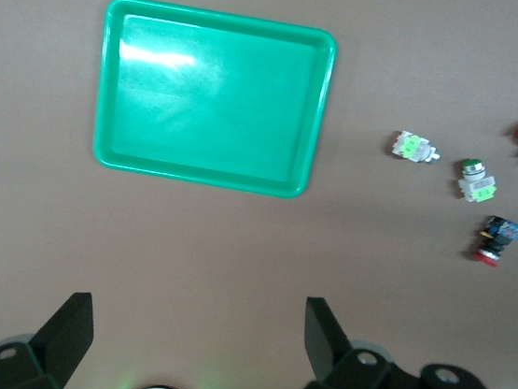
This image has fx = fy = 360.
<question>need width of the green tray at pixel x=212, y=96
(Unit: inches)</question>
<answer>roughly 13.3 inches</answer>
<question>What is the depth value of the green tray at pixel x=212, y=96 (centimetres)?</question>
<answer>roughly 56.4 centimetres</answer>
